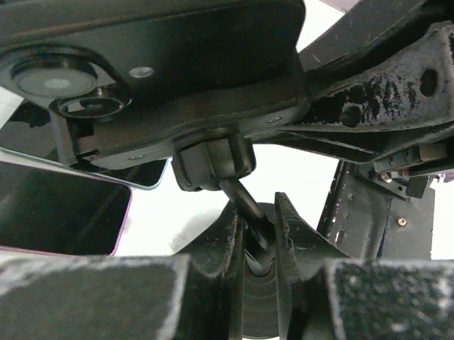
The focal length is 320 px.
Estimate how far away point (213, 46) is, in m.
0.078
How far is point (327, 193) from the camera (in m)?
0.365
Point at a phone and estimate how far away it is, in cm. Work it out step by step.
Position in the image: (23, 207)
Opposite edges: (30, 249), (40, 169)
Apparent size = √((40 − 30)² + (249 − 169)²) = 81 px
True size ≈ 6.9 cm
Distance = focal length × true size ÷ apparent size = 320 × 6.9 ÷ 81 = 27.3 cm
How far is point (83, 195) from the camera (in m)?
0.280
